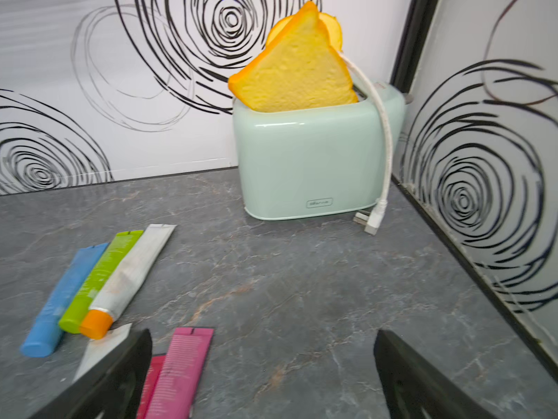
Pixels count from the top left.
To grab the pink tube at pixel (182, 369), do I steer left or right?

left

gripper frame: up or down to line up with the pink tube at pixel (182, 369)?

down

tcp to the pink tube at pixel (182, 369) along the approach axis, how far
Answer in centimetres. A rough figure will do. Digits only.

8

